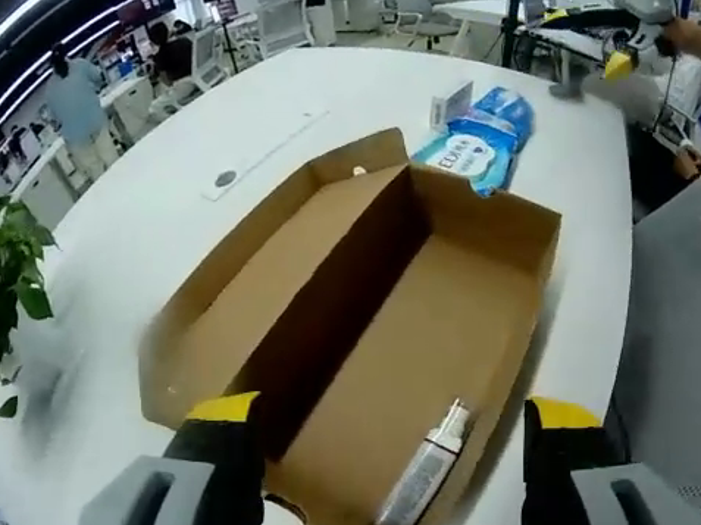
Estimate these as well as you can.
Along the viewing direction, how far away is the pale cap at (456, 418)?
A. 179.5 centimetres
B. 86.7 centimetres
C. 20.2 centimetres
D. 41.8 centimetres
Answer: C.
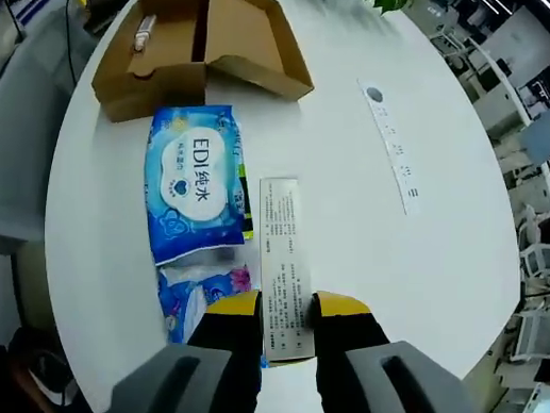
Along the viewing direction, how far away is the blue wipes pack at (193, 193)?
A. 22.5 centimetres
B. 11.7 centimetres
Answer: A.
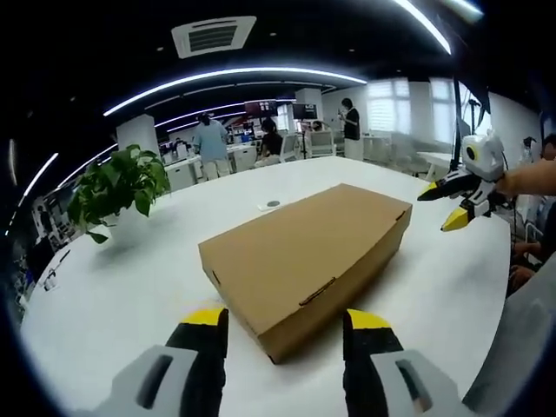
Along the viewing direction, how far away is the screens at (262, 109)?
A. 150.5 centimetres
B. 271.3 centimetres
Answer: B.
